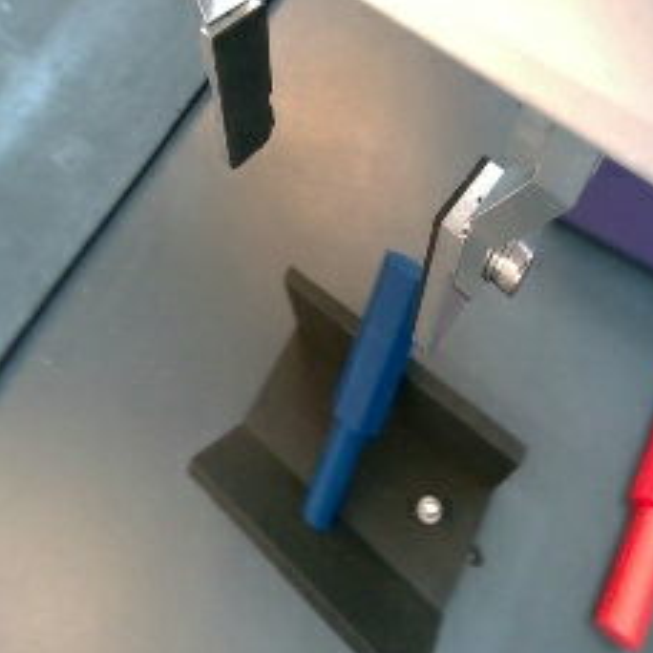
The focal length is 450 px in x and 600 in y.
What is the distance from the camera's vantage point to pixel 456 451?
0.701 feet

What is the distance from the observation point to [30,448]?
0.831 ft

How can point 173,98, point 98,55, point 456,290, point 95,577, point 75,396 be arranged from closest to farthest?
point 456,290
point 95,577
point 75,396
point 98,55
point 173,98

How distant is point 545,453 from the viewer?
0.227 metres

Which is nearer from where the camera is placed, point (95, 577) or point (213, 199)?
point (95, 577)

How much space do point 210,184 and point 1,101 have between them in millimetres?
129

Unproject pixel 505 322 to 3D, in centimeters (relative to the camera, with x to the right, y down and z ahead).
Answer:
(9.8, -0.2, 25.0)

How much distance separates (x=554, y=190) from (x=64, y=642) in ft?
0.856

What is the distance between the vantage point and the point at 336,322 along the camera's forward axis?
20.7cm

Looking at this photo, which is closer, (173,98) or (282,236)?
(282,236)

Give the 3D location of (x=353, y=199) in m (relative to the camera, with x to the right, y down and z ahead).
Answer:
(0.017, -0.061, 0.284)

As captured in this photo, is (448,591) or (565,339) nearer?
(448,591)

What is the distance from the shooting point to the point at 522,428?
0.232 meters

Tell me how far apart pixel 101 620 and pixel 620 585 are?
0.241 meters

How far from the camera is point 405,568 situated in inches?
8.28

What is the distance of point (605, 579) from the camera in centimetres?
20.8

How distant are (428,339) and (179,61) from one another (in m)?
0.272

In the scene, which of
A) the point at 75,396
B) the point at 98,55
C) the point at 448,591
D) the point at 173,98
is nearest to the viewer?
the point at 448,591

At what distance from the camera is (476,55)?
6.4cm

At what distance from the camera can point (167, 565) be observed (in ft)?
0.745

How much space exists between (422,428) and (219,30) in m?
0.160

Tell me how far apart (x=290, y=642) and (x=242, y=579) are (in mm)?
32

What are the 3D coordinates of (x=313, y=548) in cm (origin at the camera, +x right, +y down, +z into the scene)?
(-0.6, 7.3, 19.8)
